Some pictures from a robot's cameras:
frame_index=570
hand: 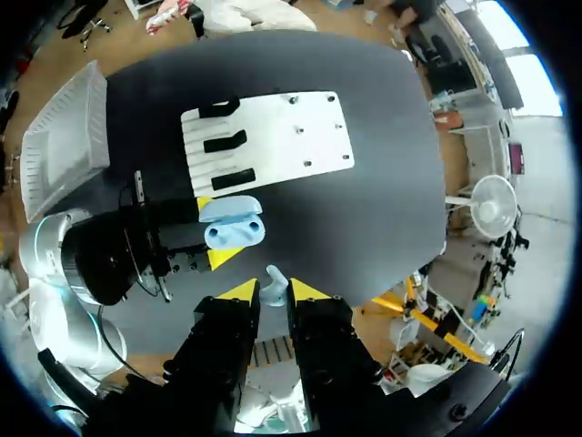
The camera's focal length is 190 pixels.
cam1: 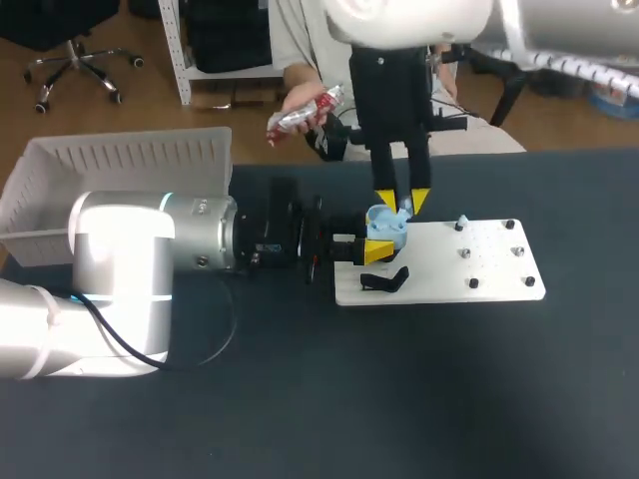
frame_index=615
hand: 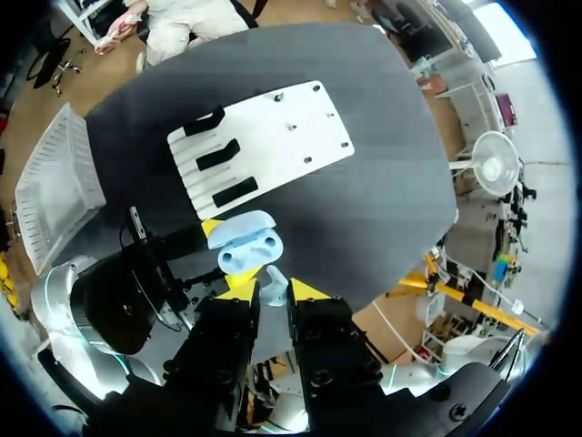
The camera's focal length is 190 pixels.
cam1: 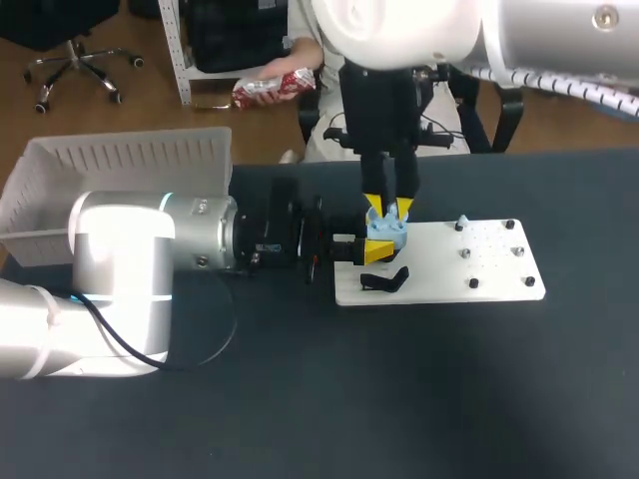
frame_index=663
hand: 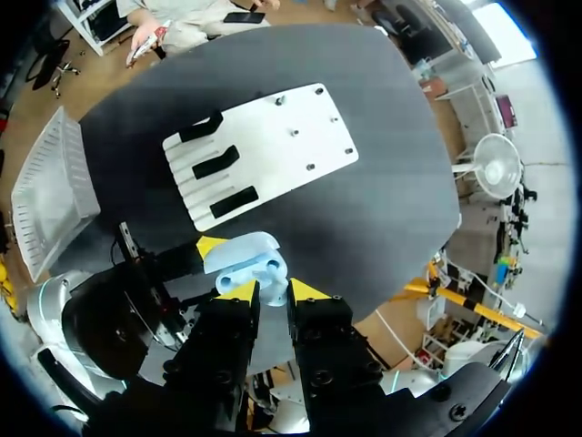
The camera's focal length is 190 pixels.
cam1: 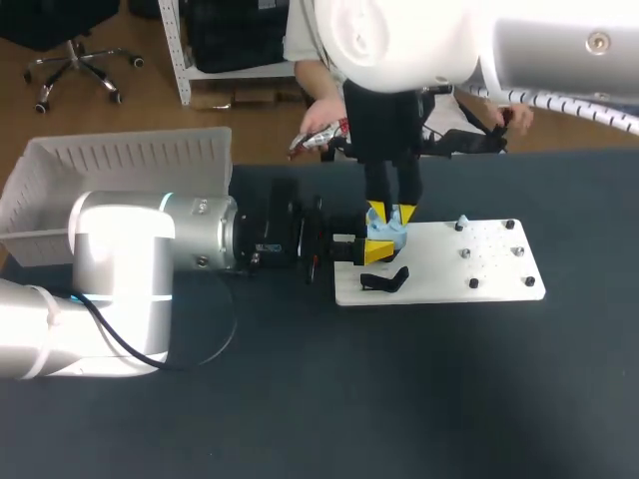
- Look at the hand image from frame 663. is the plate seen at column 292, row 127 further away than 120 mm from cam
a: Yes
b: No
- a
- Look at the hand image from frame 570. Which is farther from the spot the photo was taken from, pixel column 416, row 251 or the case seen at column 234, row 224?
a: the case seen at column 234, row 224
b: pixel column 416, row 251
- b
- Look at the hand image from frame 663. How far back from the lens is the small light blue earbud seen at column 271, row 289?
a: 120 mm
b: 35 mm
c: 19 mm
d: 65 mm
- a
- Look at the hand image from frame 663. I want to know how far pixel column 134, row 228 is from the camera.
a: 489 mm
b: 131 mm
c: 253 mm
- c
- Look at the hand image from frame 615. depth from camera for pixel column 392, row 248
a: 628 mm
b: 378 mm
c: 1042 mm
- b
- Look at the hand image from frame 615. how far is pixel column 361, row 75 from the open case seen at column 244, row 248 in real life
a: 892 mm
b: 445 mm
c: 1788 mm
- b
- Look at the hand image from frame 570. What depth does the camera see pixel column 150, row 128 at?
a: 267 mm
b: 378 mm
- a
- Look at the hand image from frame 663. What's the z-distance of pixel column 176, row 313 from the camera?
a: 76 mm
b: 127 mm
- b
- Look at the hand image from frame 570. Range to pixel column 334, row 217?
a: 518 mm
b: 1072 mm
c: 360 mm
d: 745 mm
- c
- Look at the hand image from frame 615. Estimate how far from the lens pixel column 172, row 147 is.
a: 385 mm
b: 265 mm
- b
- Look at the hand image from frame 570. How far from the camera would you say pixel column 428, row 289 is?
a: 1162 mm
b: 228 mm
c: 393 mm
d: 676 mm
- a
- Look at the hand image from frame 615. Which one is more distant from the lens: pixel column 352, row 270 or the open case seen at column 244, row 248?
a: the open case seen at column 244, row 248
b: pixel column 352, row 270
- b
